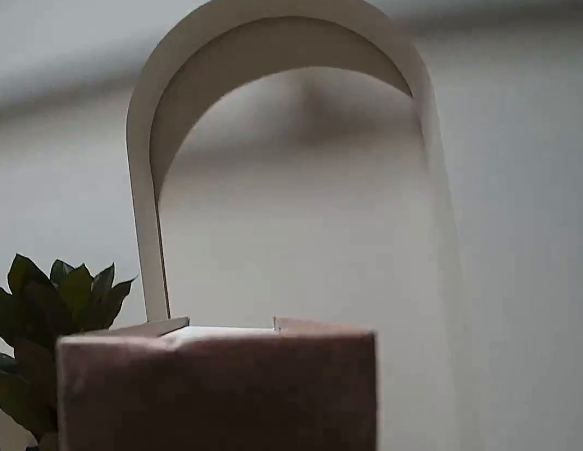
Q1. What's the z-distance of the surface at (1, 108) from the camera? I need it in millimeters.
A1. The depth is 1464 mm.

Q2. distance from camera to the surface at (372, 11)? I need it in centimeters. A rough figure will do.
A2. The surface at (372, 11) sits about 146 cm away.

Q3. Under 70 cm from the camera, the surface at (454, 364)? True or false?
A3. false

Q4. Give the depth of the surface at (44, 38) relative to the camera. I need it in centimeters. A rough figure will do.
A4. The surface at (44, 38) sits about 149 cm away.

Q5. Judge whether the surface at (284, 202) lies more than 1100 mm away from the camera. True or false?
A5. true

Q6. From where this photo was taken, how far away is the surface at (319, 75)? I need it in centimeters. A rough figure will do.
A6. The camera is 161 cm from the surface at (319, 75).

